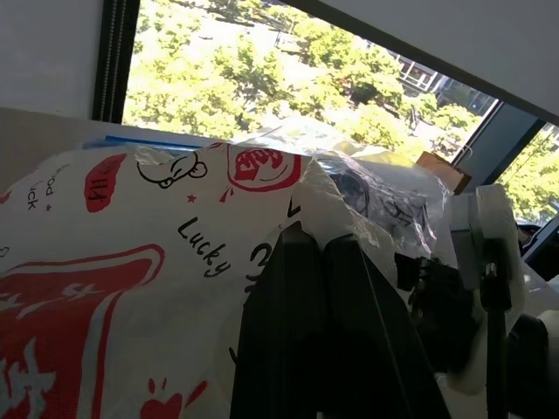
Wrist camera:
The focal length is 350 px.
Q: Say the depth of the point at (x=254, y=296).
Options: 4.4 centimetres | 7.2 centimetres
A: 7.2 centimetres
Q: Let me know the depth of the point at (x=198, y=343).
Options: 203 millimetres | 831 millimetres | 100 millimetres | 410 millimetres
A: 100 millimetres
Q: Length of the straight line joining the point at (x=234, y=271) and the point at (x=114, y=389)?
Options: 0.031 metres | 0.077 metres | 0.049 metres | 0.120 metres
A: 0.049 metres
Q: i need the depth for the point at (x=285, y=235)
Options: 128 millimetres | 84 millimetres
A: 84 millimetres
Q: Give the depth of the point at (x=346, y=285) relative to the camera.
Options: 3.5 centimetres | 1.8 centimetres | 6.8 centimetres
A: 6.8 centimetres
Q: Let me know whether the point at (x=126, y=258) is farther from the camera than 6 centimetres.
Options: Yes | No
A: Yes
